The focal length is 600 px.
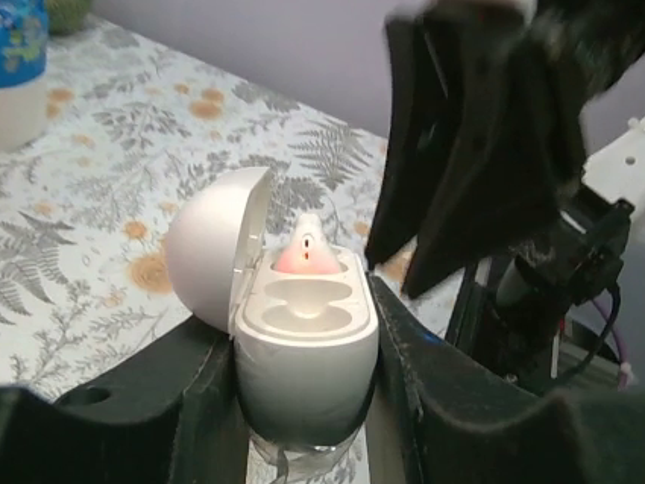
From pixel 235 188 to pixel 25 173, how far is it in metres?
0.503

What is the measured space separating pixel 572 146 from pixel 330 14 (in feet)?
1.825

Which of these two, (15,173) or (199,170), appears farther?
(199,170)

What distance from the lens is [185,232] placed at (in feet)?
0.324

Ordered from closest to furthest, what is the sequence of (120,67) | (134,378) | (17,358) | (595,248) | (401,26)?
(134,378), (401,26), (17,358), (595,248), (120,67)

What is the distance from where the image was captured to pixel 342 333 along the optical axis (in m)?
0.094

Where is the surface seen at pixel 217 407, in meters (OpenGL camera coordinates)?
(-0.015, -0.023, -0.085)

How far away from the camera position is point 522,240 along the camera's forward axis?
0.278 meters

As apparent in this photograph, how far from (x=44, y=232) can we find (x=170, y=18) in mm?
461

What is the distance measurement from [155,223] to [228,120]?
0.213 meters

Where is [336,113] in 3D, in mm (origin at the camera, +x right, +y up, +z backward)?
(19, 178, -813)

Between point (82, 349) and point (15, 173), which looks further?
point (15, 173)

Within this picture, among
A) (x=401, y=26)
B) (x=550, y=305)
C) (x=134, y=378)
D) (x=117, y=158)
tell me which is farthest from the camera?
(x=117, y=158)

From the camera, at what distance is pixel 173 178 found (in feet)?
1.925

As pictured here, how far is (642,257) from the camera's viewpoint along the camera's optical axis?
708 mm

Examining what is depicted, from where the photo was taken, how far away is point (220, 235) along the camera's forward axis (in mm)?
98

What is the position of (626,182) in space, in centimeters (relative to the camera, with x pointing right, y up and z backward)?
(22.8, 4.5, -44.7)

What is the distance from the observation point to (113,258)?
0.485 meters

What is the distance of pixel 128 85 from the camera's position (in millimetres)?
701

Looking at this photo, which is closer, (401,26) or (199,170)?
(401,26)

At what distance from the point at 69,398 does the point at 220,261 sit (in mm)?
31

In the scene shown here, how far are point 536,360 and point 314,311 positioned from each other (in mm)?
464

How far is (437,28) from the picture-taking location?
25.5 cm
